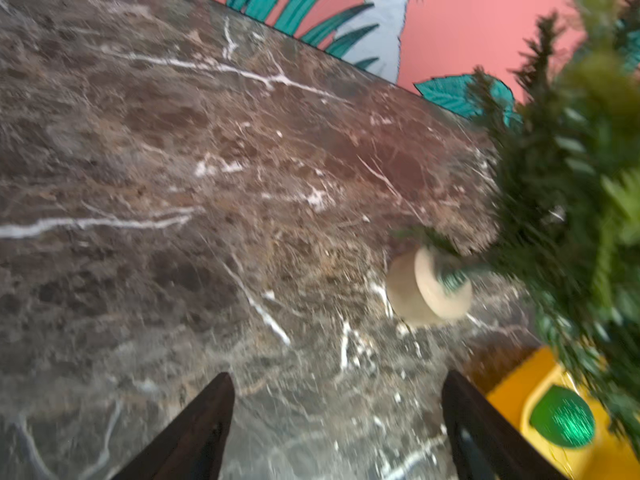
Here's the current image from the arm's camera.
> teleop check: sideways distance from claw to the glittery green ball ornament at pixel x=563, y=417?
23.1 centimeters to the right
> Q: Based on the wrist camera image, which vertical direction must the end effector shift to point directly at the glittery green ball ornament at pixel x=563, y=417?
down
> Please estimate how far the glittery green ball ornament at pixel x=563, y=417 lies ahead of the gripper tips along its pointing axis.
10.2 centimeters
